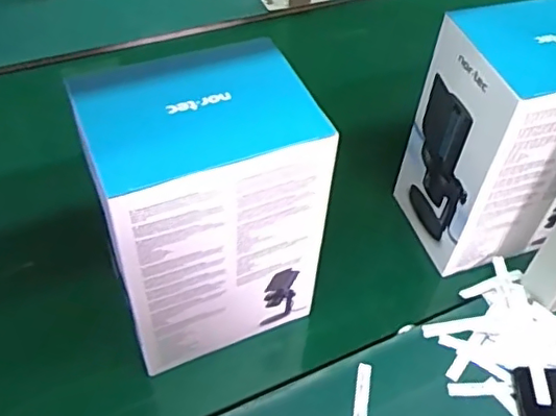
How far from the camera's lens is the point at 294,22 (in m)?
0.899

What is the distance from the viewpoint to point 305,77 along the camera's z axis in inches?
31.66

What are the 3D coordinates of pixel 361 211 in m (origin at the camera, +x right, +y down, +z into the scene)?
(0.098, 0.003, 0.720)

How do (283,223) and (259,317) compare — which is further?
(259,317)

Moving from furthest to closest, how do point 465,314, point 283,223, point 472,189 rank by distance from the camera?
point 465,314 > point 472,189 > point 283,223

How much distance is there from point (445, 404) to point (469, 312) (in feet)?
0.301

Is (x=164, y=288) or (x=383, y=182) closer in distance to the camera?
(x=164, y=288)

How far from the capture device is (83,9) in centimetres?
95.2

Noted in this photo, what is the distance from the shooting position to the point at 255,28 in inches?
34.59

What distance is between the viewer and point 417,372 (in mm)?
542

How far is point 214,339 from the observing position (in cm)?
53.7

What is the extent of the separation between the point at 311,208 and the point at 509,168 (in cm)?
17.5

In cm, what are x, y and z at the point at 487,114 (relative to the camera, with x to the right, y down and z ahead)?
(16.5, -7.4, 47.5)

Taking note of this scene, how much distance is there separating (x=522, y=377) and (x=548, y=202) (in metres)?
0.160

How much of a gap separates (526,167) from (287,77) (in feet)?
0.723

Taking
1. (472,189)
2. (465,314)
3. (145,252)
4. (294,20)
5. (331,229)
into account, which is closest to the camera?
(145,252)

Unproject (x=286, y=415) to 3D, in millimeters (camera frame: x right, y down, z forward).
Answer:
(7, 167, 510)

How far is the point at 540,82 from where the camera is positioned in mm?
445

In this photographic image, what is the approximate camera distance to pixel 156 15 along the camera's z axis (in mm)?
969

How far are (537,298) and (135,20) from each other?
71.5cm

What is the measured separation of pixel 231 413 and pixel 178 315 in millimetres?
94

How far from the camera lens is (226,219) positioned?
417 millimetres
